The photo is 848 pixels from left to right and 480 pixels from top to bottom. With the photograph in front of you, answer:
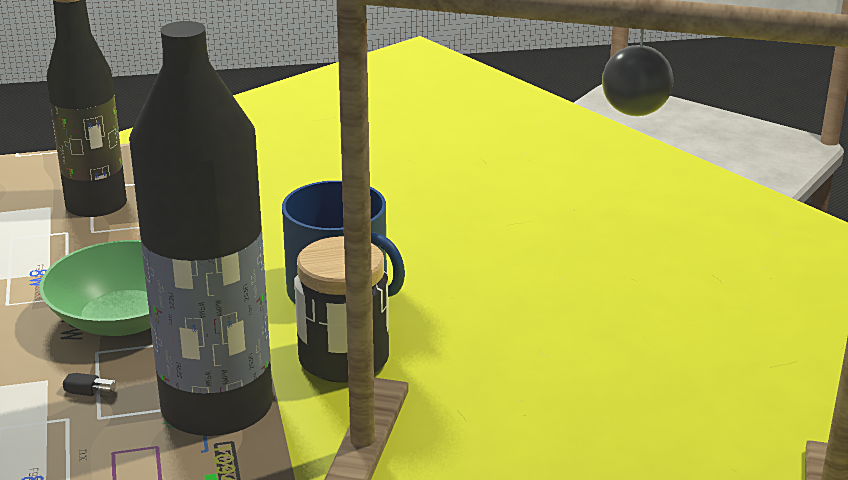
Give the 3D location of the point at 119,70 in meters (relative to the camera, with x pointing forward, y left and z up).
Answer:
(3.553, 0.782, 0.435)

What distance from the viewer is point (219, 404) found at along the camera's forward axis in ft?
3.40

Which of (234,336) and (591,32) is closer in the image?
(234,336)

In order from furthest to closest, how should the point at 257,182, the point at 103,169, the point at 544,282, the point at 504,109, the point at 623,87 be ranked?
the point at 504,109
the point at 103,169
the point at 544,282
the point at 257,182
the point at 623,87

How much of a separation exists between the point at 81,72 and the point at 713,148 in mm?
1174

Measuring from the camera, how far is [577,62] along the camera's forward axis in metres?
3.64

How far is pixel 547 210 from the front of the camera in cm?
136.0

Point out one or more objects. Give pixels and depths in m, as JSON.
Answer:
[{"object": "ball", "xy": [637, 80], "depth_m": 0.816}, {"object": "plug", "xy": [88, 385], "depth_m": 1.088}]

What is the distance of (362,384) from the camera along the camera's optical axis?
992 mm

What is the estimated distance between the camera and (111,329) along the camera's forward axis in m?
1.13

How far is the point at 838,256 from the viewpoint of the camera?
4.213 ft

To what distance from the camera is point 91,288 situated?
1214 mm

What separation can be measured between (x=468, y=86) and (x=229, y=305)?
689 millimetres

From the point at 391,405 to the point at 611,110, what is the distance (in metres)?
1.31

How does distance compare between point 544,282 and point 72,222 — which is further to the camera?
point 72,222

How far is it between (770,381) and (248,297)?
426 mm

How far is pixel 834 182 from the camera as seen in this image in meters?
3.06

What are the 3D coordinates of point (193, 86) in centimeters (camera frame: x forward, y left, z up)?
(93.4, 15.6, 10.4)
